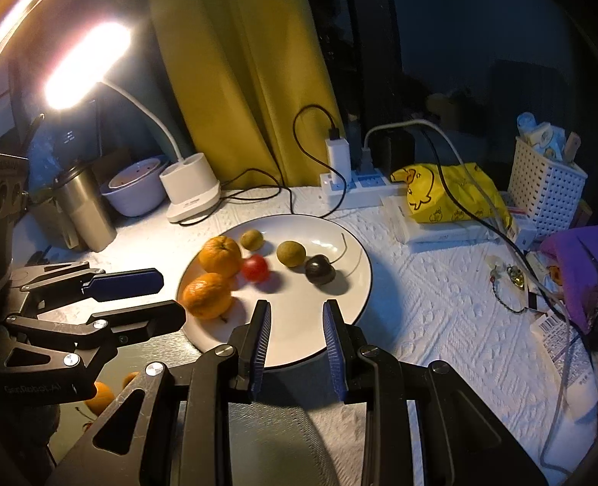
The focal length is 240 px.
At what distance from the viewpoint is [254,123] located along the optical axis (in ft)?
1.03

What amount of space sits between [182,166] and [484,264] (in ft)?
1.49

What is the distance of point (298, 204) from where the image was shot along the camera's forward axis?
1.126ft

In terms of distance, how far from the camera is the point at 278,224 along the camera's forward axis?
26.5 centimetres

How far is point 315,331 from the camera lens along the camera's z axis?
176 millimetres

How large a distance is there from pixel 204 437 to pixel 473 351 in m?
0.19

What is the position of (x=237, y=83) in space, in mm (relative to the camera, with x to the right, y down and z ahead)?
(-84, -220, 264)

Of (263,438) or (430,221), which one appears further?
(430,221)

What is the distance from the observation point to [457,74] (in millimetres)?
254

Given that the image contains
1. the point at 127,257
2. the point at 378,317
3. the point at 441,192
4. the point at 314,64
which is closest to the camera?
the point at 378,317

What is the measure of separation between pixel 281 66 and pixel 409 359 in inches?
13.84

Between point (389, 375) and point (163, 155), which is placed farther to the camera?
point (163, 155)

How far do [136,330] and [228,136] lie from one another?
0.33 meters

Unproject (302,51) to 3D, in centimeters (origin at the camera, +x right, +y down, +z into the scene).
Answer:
(0.5, -23.2, 21.7)

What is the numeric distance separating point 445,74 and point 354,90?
0.551ft

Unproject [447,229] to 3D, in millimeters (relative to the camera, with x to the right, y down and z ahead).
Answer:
(162, -15, 220)

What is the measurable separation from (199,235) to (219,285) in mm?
159

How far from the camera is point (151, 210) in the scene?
396 mm

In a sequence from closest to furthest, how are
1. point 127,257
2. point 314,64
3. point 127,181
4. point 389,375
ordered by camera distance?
point 389,375
point 314,64
point 127,257
point 127,181

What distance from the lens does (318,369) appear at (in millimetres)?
156

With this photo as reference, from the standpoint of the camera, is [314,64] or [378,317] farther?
[314,64]

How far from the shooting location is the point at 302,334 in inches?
6.94

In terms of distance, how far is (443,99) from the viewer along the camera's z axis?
291 millimetres
